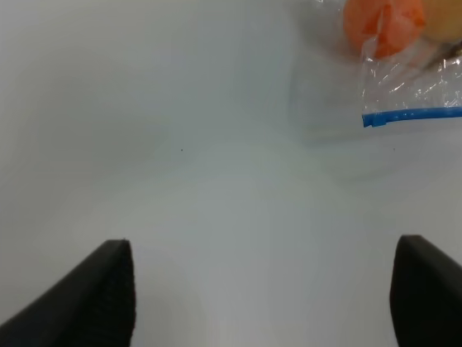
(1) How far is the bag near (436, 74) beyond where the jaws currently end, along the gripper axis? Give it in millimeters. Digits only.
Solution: 385
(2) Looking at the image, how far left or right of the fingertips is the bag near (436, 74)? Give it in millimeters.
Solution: 179 right
